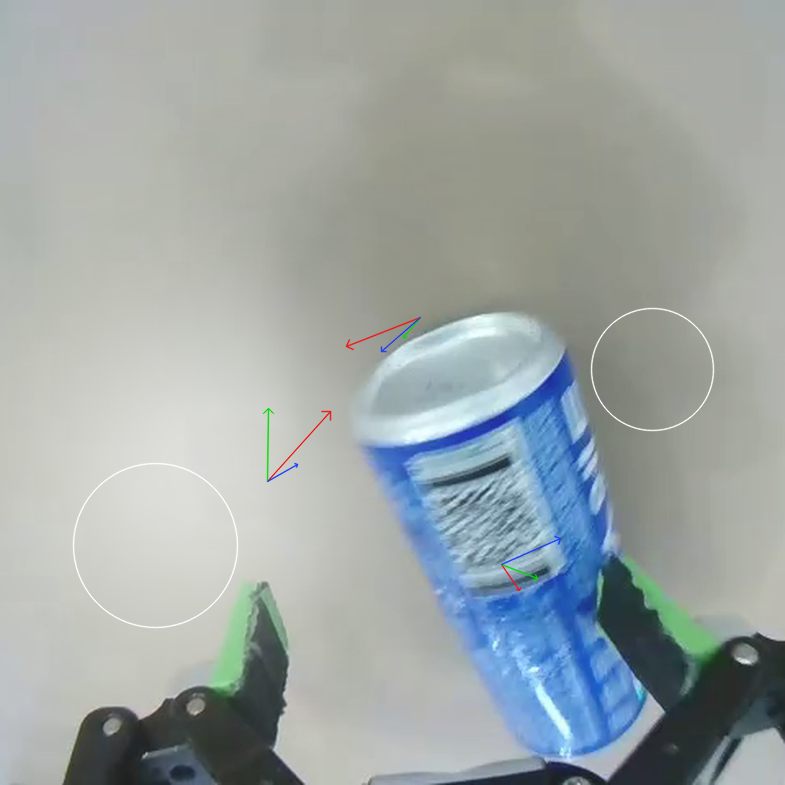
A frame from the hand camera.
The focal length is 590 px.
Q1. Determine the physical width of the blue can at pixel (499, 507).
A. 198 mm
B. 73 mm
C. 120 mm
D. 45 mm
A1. D. 45 mm

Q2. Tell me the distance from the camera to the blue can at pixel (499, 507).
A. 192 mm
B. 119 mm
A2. B. 119 mm

